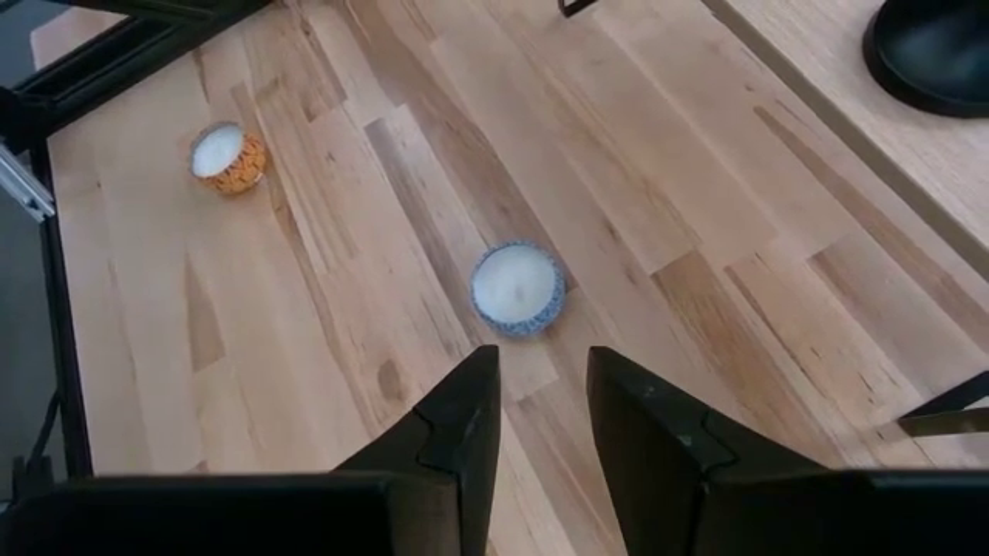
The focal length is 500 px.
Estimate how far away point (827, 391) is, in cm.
30.1
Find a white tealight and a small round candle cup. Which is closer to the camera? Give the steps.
White tealight: pixel (218, 147), depth: about 43.4 cm
Small round candle cup: pixel (516, 278), depth: about 33.8 cm
Depths: 33.8 < 43.4
Closer to the camera: small round candle cup
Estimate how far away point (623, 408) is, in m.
0.082
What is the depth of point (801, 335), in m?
0.314
